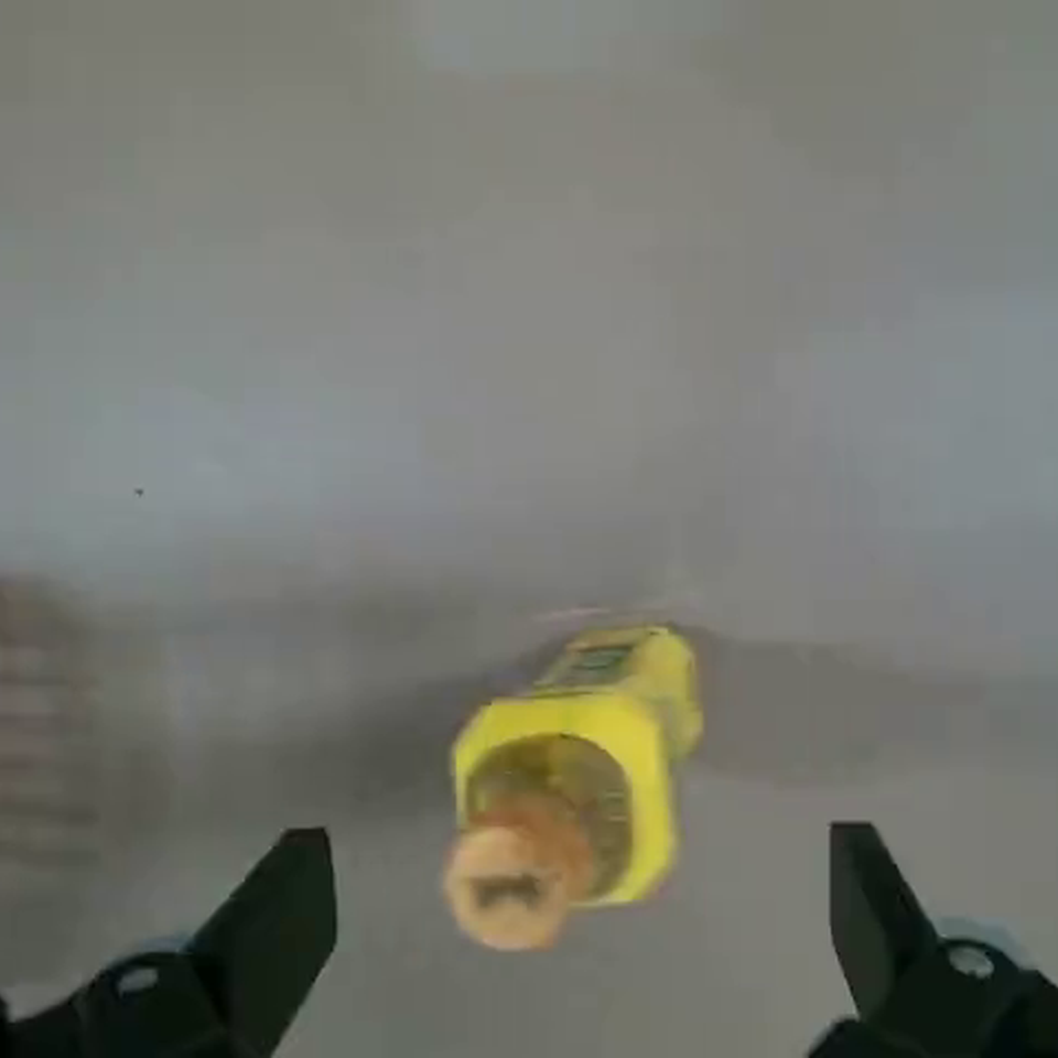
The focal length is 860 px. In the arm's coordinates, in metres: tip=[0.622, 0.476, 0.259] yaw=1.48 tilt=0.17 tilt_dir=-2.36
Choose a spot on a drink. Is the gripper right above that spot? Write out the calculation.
Drink: pixel (578, 772)
Spot straight below the gripper: (642, 732)
Offset right in the image ~ -0.014 m
Offset up in the image ~ -0.006 m
Image right, in the arm's axes = (cos(yaw), sin(yaw)) = (cos(1.48), sin(1.48)) = (0.091, 0.996)
Image up, in the arm's axes = (-sin(yaw), cos(yaw)) = (-0.996, 0.091)
Move = offset right * image right + offset up * image up = -0.014 * (0.091, 0.996) + (-0.006) * (-0.996, 0.091) = (0.005, -0.014) m
Goal = tip + move = (0.622, 0.476) + (0.005, -0.014) = (0.627, 0.462) m
Length of the move = sqrt(0.005**2 + (-0.014)**2) = 0.015 m
Lined up (within 0.02 m)? 0.015 < 0.02, so yes
